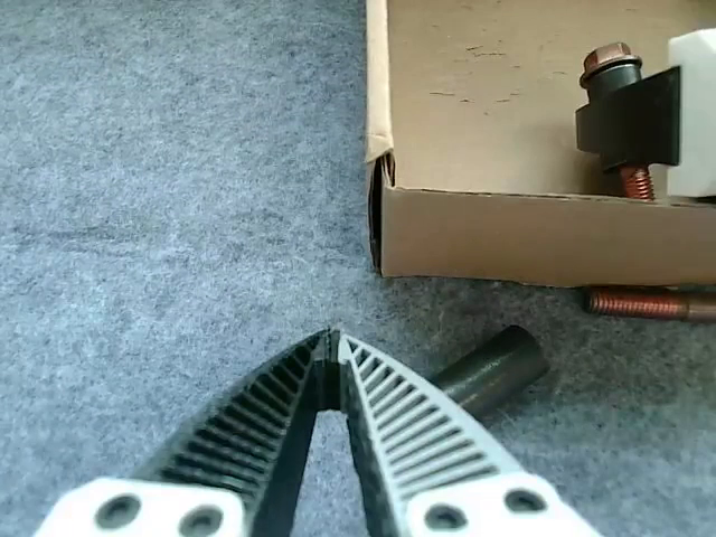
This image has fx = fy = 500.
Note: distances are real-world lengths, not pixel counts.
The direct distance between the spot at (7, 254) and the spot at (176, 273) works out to 63 millimeters.
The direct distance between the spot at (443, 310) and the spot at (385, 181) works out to 60 millimeters.
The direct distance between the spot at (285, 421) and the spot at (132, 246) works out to 113 millimeters.
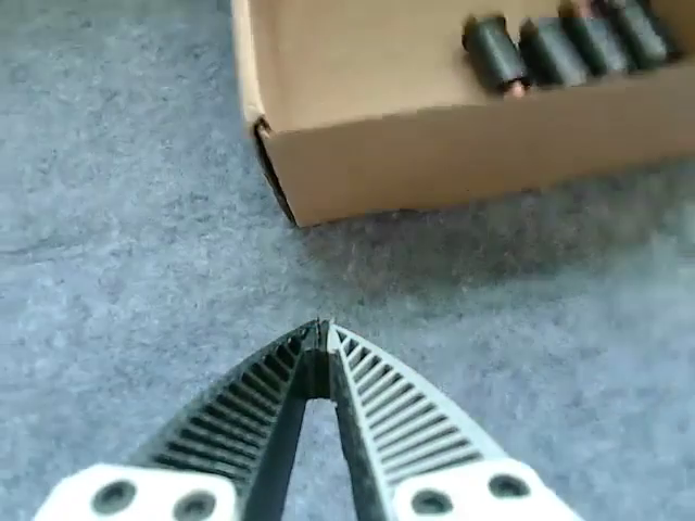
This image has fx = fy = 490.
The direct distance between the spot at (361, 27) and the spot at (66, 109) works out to 142 millimeters.
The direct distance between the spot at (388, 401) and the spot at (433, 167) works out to 88 millimeters.
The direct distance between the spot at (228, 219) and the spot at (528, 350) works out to 120 millimeters.
